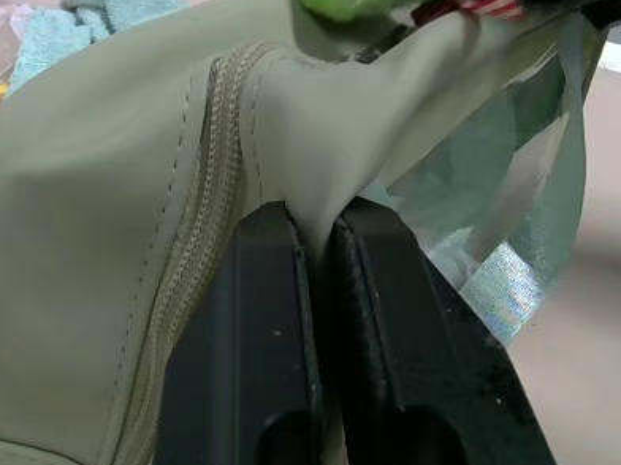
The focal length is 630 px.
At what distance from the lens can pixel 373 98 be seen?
10.0 centimetres

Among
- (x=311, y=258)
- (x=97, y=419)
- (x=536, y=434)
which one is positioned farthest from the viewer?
(x=97, y=419)

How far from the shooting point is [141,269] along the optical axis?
0.11 m

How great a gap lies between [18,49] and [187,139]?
37.4 centimetres

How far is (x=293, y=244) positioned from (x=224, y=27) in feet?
0.26

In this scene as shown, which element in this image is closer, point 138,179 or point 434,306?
point 434,306

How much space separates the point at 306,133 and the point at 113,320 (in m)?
0.05

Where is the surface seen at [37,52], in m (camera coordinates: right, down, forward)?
(-0.189, -0.125, 0.410)

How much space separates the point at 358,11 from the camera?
15.4 centimetres

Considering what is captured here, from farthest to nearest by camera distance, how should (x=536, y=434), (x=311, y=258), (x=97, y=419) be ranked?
(x=97, y=419)
(x=311, y=258)
(x=536, y=434)

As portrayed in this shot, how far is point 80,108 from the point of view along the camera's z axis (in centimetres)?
11.4

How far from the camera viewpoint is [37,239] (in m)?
0.11

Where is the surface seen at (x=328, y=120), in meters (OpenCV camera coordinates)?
(0.003, -0.017, 0.093)

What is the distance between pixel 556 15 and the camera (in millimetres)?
160

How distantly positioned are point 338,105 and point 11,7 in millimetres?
419

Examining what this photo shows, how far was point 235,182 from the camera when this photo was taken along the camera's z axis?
0.336ft

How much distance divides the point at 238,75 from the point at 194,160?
16mm

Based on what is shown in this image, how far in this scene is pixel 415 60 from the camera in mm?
112

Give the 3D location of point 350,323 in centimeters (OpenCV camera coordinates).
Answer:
(0.4, 1.0, 7.0)

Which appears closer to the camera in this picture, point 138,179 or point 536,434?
point 536,434

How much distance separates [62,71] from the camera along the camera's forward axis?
120 mm

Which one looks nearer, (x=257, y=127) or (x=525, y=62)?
(x=257, y=127)

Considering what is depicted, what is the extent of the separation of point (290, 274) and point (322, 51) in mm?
91
